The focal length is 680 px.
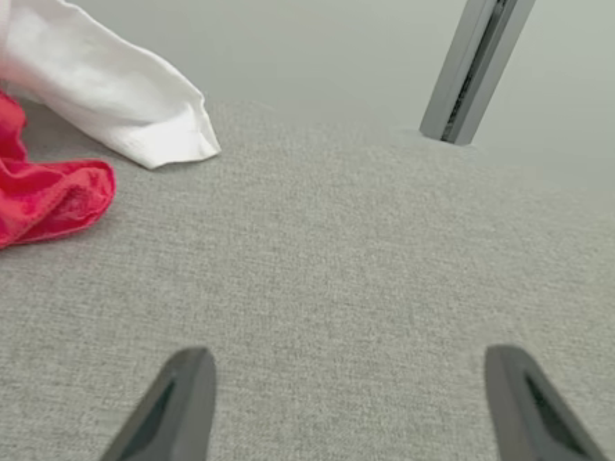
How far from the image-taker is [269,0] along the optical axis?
0.730 meters

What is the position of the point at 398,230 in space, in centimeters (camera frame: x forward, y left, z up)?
(30.3, -4.1, 0.0)

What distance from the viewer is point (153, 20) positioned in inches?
29.08

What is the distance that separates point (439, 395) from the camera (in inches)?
8.51

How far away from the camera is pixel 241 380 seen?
0.202m

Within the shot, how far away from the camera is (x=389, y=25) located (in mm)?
745

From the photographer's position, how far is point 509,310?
0.268 m

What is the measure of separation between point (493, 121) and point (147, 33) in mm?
394

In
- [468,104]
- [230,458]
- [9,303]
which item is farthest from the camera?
[468,104]

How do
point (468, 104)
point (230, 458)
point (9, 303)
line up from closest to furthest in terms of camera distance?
1. point (230, 458)
2. point (9, 303)
3. point (468, 104)

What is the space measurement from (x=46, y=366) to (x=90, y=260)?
0.051 meters

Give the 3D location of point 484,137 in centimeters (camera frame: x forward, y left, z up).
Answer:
(81.4, -21.2, 11.0)

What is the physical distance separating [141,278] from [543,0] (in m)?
0.642

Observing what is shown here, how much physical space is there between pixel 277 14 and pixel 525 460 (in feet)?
2.317

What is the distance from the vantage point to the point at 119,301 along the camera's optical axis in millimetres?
221

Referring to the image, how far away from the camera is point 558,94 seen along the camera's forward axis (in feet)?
2.585

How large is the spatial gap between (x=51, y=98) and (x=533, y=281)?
20.8 cm

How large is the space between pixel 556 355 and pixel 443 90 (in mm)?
578

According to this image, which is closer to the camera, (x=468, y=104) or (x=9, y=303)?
(x=9, y=303)

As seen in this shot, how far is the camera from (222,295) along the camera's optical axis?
0.770 ft

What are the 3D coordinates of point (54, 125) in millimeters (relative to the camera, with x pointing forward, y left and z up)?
(300, 104, 43)

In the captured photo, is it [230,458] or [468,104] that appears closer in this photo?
[230,458]
